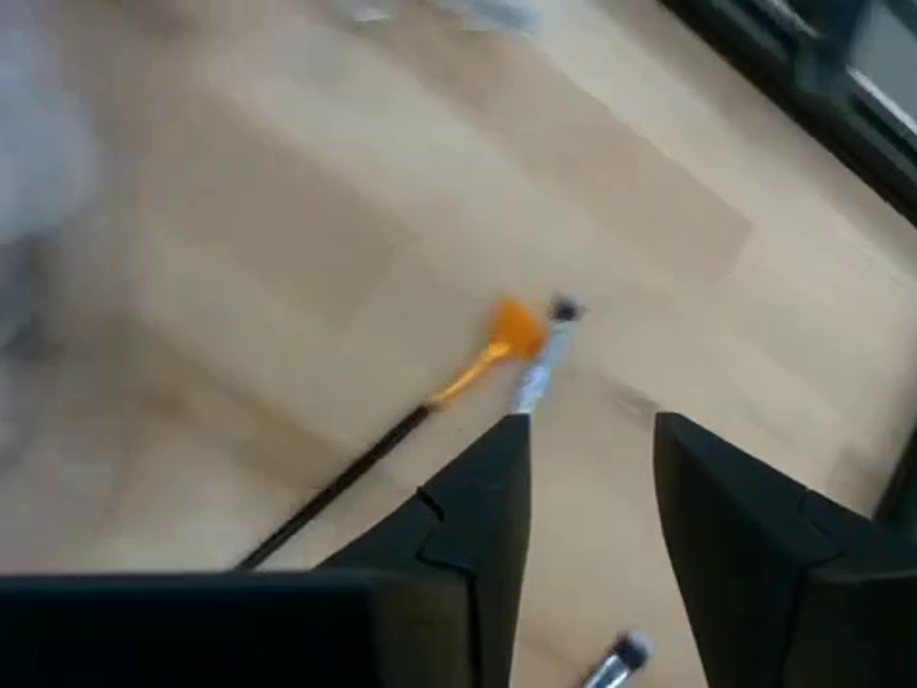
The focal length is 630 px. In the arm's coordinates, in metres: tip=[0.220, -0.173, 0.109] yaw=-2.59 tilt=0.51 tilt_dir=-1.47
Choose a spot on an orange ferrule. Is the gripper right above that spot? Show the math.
Orange ferrule: at (478, 365)
Spot straight below the gripper: (493, 420)
Offset right in the picture ≈ -0.006 m
Offset up in the picture ≈ 0.020 m
Picture right, in the arm's axes = (cos(yaw), sin(yaw)) = (cos(-2.59), sin(-2.59)) = (-0.852, -0.524)
Picture up, in the arm's axes = (-sin(yaw), cos(yaw)) = (0.524, -0.852)
Move = offset right × picture right + offset up × picture up = -0.006 × (-0.852, -0.524) + 0.020 × (0.524, -0.852) = (0.016, -0.014) m
New position = tip + move = (0.220, -0.173) + (0.016, -0.014) = (0.236, -0.187) m
Length of the move = √(0.016² + (-0.014)²) = 0.021 m
Lined up (within 0.02 m)? 0.021 ≥ 0.02, so no
